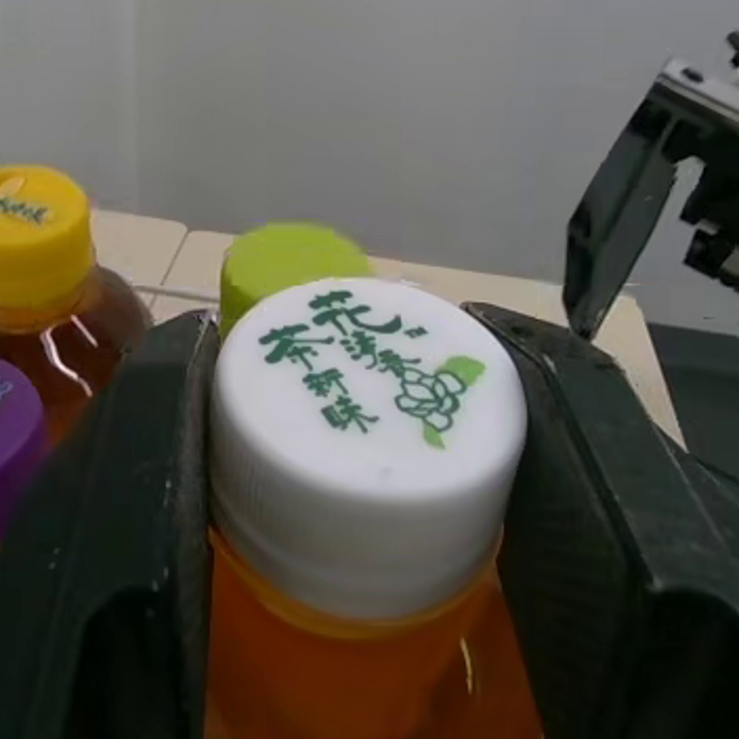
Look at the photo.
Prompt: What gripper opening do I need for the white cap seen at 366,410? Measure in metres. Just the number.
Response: 0.028

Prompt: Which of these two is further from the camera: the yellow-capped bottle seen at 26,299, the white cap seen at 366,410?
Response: yellow-capped bottle

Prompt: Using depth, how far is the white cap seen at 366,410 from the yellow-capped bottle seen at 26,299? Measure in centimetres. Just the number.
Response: 10.6

